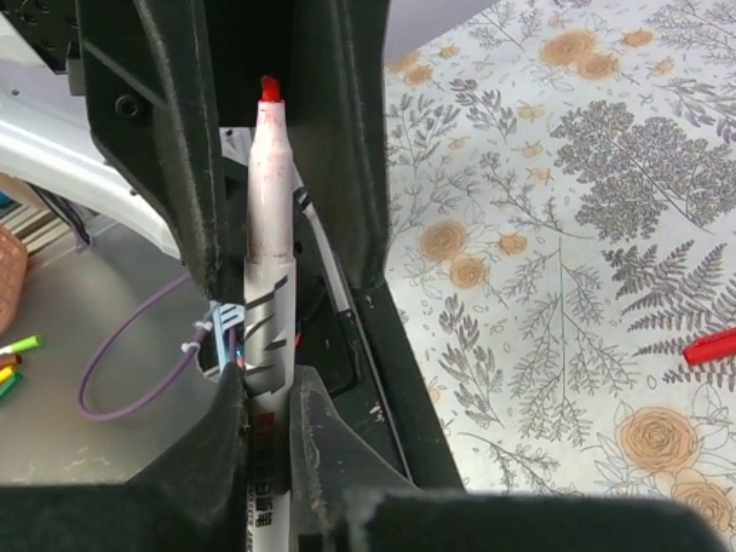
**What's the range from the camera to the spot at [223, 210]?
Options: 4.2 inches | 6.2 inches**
4.2 inches

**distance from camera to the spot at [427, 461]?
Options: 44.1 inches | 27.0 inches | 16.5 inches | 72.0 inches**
16.5 inches

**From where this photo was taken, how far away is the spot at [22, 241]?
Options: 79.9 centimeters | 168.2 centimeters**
79.9 centimeters

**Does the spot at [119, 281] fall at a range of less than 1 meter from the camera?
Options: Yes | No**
Yes

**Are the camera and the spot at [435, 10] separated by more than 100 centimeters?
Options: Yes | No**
No

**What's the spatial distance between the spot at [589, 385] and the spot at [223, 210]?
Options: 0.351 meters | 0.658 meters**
0.351 meters

